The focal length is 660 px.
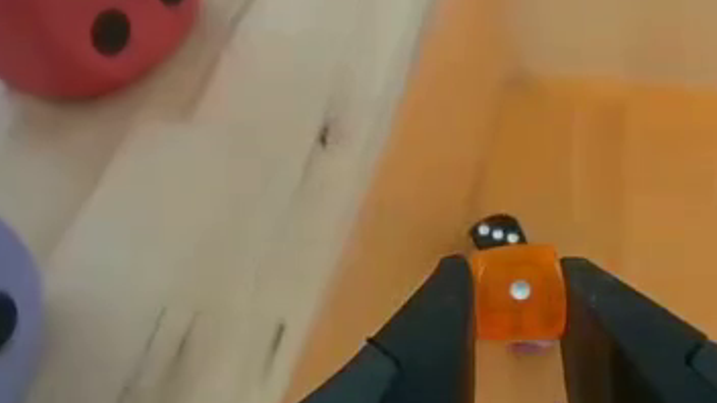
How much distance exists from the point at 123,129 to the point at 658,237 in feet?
0.63

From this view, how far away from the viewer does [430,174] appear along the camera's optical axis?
0.22 m

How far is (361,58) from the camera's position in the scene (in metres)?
0.26

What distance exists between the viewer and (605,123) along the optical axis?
0.21 m

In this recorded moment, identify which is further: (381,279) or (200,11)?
(200,11)

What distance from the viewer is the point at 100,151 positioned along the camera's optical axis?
0.825 ft

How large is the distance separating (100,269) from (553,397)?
0.467 ft

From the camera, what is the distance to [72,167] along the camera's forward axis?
24.9 cm

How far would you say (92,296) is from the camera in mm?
216

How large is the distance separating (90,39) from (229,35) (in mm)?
55

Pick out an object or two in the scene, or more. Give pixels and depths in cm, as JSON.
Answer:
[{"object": "tiny orange die", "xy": [516, 294], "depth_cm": 9.7}]

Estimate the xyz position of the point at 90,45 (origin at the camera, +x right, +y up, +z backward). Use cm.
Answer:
(-9.2, 5.5, -24.3)

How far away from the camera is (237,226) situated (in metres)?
0.22

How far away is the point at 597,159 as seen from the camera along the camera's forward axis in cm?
20.7

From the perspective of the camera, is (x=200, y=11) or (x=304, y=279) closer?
(x=304, y=279)

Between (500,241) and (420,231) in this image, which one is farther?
(420,231)

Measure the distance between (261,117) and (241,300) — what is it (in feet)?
0.24

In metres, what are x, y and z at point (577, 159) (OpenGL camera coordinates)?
(0.072, 0.014, -0.208)
